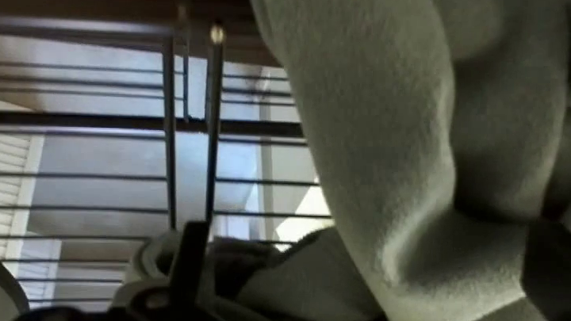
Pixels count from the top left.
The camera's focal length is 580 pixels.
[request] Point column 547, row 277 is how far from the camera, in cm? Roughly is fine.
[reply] About 15cm from the camera.
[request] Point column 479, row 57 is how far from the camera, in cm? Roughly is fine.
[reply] About 17cm from the camera.
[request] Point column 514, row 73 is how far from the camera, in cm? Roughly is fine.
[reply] About 16cm from the camera.
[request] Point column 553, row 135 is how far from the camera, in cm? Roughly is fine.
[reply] About 16cm from the camera.
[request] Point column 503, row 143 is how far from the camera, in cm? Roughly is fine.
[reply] About 17cm from the camera.
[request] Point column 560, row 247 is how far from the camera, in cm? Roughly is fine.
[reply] About 14cm from the camera.
